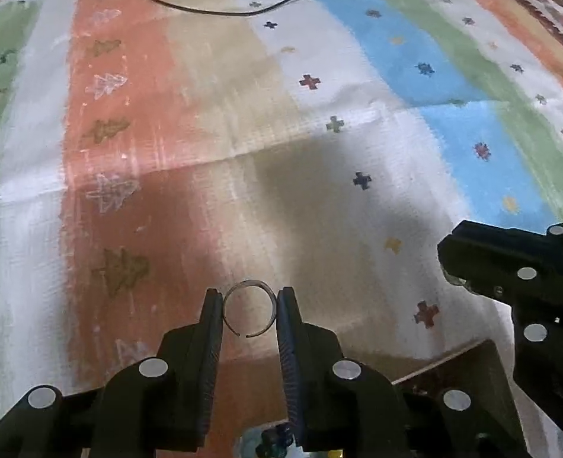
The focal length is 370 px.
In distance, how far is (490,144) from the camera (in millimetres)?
319

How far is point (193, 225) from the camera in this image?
25.2cm

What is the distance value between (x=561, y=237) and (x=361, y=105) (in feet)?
0.786

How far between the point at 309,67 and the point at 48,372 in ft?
1.136

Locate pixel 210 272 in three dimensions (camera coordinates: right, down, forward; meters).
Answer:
(-0.046, 0.029, 0.237)

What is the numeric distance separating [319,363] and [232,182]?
204 mm

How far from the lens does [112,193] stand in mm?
254

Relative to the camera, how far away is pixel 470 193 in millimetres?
288

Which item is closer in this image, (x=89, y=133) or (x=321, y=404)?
(x=321, y=404)

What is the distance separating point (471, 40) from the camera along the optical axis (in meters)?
0.418

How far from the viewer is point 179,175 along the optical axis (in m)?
0.269

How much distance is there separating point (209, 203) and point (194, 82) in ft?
0.444

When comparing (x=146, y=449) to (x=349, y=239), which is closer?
(x=146, y=449)

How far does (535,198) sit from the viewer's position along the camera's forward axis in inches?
11.74

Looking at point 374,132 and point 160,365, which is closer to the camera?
point 160,365

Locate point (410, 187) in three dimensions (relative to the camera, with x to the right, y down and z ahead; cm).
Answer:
(10.6, -3.3, 28.3)

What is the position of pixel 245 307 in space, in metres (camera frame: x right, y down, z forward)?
(-0.023, 0.050, 0.229)

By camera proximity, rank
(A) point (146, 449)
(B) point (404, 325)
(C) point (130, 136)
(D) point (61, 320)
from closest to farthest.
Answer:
(A) point (146, 449)
(D) point (61, 320)
(B) point (404, 325)
(C) point (130, 136)

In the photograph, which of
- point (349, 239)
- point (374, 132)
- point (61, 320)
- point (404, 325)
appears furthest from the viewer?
point (374, 132)

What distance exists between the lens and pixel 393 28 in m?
0.396

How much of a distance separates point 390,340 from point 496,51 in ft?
1.472

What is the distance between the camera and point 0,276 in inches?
8.28

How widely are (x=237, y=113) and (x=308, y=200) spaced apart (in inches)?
4.04
